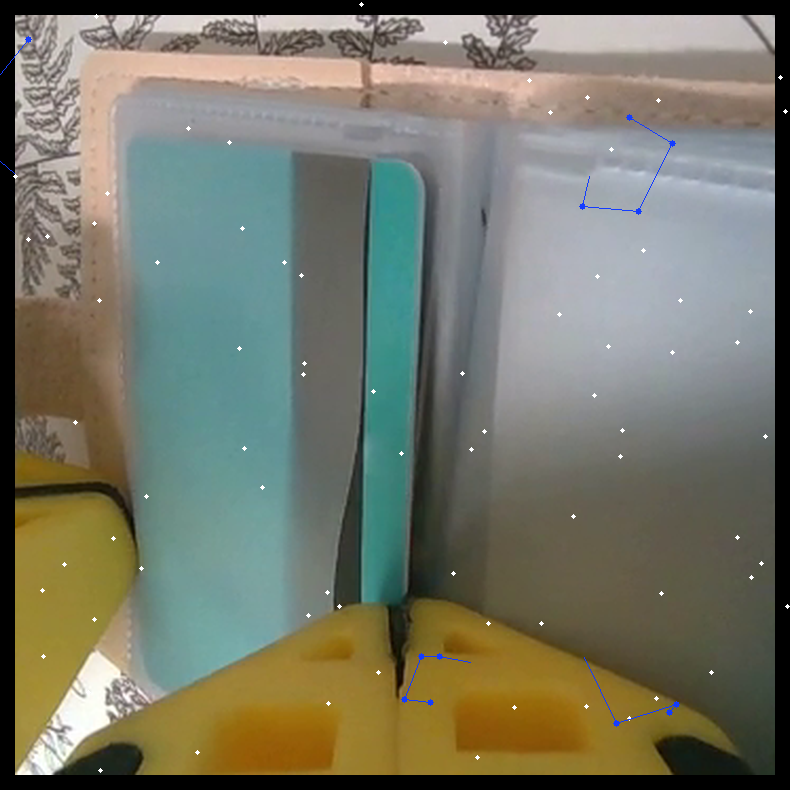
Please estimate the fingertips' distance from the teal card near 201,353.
1.8in
